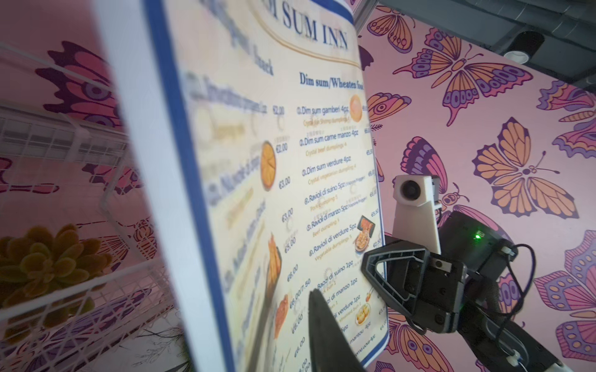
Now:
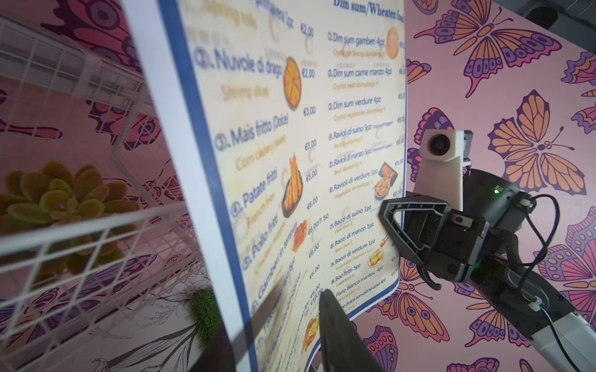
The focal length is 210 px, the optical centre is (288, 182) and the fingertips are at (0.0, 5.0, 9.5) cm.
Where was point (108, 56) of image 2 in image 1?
[100, 122]
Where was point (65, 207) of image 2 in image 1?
[41, 267]
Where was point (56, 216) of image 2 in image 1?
[32, 276]
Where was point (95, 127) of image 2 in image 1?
[88, 179]
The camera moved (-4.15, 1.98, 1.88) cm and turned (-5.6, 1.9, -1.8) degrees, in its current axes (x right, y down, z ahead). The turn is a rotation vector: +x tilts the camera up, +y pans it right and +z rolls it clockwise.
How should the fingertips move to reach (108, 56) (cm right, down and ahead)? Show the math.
Match in image 1: (100, 122)
Lens distortion: small, but non-square pixels can throw off triangulation
Depth ≈ 19.6 cm
Right of the camera ≈ -16.9 cm
Down from the camera ≈ -11.1 cm
From the fingertips = (right, down, depth) - fingertips = (-16.9, -11.1, 19.6) - (0.0, 5.0, 9.5) = (-16.9, -16.1, 10.1) cm
Is that point where the fingertips would close? no
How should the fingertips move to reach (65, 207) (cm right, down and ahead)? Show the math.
Match in image 1: (41, 267)
Lens distortion: small
Without the rotation = (41, 267) rotated by (5.6, -1.9, 1.8) degrees = (30, 239)
Shift in x = 30 - 65 = -35 px
Pixels from centre = 30 - 288 = -258 px
Depth = (focal length × move right - pixels from centre × move ahead) / shift = (210 × (-4.15) - (-258) × 1.88) / (-35) = (-871.5 - (-485.04)) / (-35) = -386.46 / (-35) = 11.0 cm
Right of the camera = (x - centre x) × depth / focal length = (65 - 288) × 11.0 / 210 = -11.7 cm
Down from the camera = (y - centre y) × depth / focal length = (207 - 182) × 11.0 / 210 = 1.3 cm
From the fingertips = (right, down, depth) - fingertips = (-11.7, 1.3, 11.0) - (0.0, 5.0, 9.5) = (-11.7, -3.7, 1.5) cm
Is that point where the fingertips would close? no
